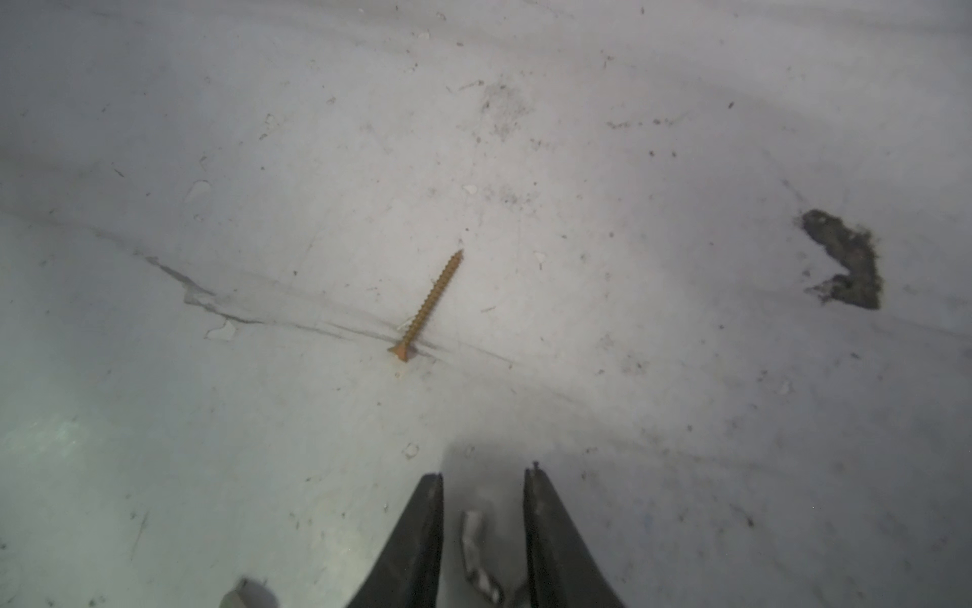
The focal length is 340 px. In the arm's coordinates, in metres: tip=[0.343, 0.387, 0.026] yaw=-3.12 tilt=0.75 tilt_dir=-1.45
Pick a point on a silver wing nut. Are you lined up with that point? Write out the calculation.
Silver wing nut: at (470, 542)
Going straight down, the gripper lands at: (478, 483)
Error right in the image ≈ -0.001 m
Error up in the image ≈ -0.015 m
Image right, in the arm's axes = (cos(yaw), sin(yaw)) = (cos(-3.12), sin(-3.12)) = (-1.000, -0.022)
Image up, in the arm's axes = (-sin(yaw), cos(yaw)) = (0.022, -1.000)
Move = error right × image right + error up × image up = -0.001 × (-1.000, -0.022) + (-0.015) × (0.022, -1.000) = (0.001, 0.015) m
Goal = tip + move = (0.343, 0.387) + (0.001, 0.015) = (0.344, 0.402) m
Length of the move = √(0.001² + 0.015²) = 0.015 m
Lined up (within 0.02 m)? 0.015 < 0.02, so yes
